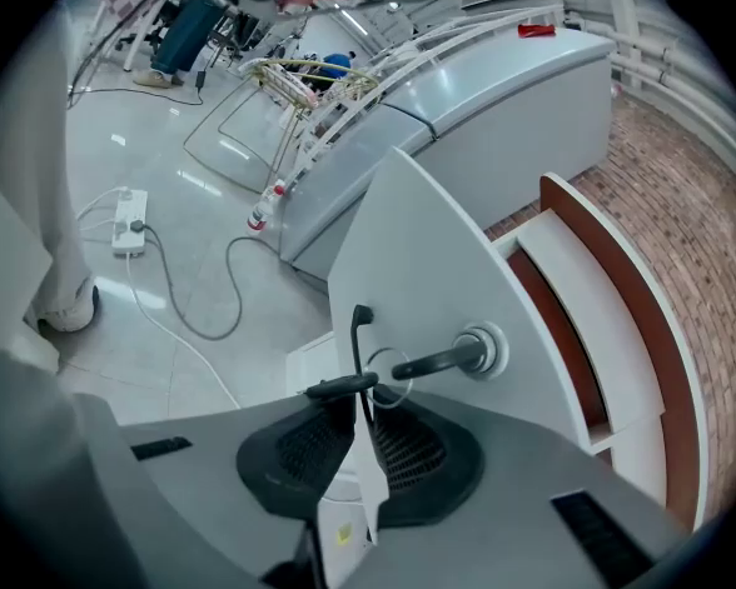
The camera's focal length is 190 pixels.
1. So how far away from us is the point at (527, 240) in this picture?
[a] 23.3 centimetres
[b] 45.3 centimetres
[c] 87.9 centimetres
[a] 23.3 centimetres
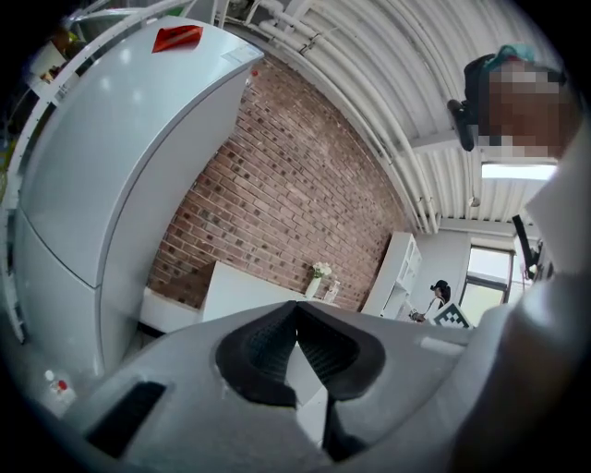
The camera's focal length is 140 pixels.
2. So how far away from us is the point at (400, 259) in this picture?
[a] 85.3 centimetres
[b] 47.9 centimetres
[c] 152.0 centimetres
[c] 152.0 centimetres
